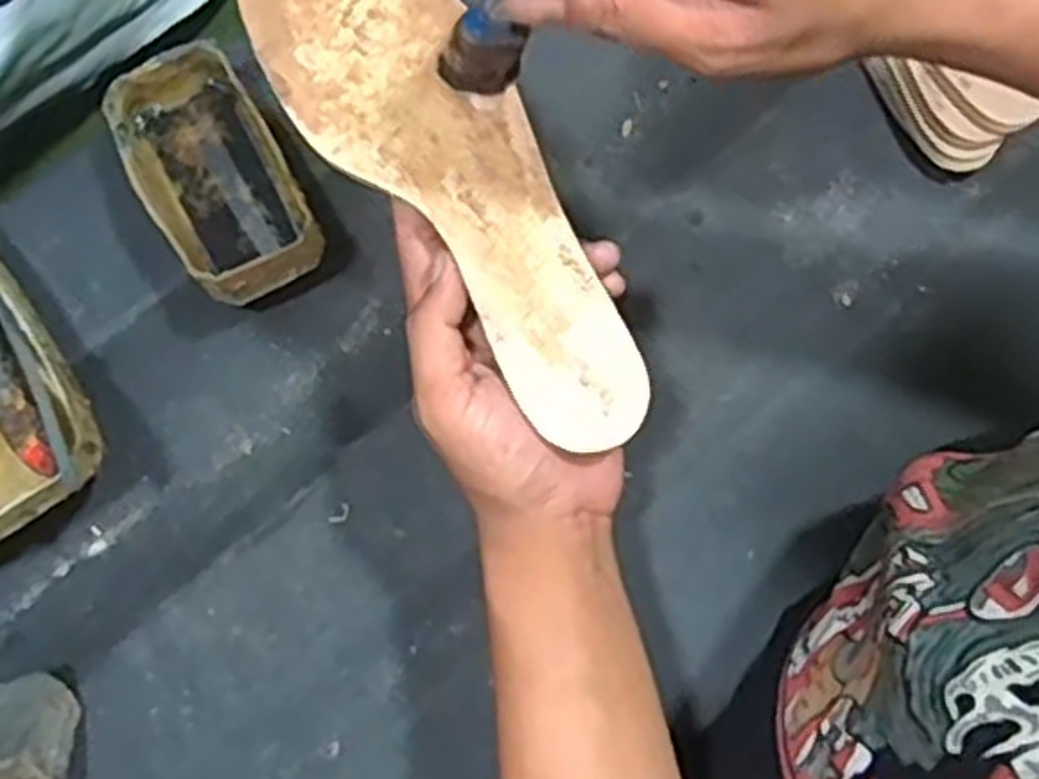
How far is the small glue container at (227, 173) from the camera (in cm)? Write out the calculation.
Edges: (153, 56), (274, 294)
Physical size ≈ 14.5 cm
Size in the image = sqrt((274 - 153)^2 + (294 - 56)^2) = 267 px
Focal length ≈ 1050 px
Distance from the camera = focal length * physical size / size in the image = 1050 * 14.5 / 267 = 57.0 cm
